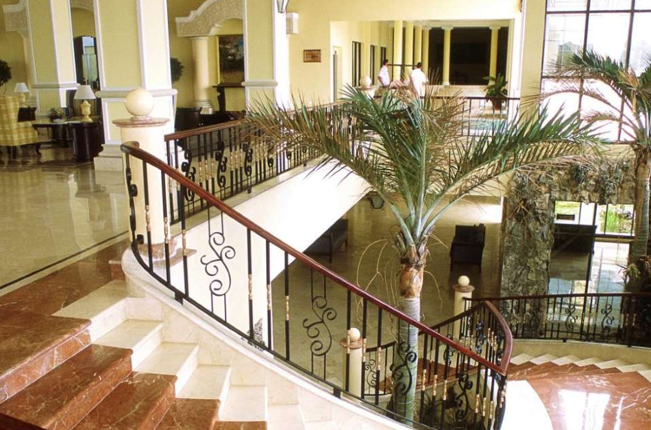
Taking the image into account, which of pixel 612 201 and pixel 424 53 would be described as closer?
pixel 612 201

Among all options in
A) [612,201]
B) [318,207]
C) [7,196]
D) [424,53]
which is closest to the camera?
[7,196]

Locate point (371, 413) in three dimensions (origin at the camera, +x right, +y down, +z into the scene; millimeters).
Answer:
(323, 1387, 4346)

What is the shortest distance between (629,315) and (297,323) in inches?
223

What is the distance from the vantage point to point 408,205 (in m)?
5.66

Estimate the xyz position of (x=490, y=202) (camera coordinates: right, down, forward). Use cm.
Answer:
(433, -31, 1684)

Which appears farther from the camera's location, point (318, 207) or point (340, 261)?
point (340, 261)

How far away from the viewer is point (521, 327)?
411 inches

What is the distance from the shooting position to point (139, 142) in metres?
4.27

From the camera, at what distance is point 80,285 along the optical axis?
13.8 ft

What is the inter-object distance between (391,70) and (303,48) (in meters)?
6.11

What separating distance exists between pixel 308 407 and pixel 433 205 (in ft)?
7.42

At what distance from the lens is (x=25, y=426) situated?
55.4 inches

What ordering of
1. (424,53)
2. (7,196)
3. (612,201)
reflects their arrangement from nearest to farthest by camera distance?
(7,196) < (612,201) < (424,53)

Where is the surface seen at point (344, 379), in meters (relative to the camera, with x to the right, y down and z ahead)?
(0.29, 2.55, 9.67)

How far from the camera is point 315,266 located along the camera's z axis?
4314 millimetres

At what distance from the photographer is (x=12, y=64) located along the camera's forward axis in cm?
1666

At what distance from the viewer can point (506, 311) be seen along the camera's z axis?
1120 cm

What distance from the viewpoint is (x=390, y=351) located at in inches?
417

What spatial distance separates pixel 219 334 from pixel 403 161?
2.23m

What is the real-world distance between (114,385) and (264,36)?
7.33 m

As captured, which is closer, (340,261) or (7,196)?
(7,196)

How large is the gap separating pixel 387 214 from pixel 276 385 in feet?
50.3
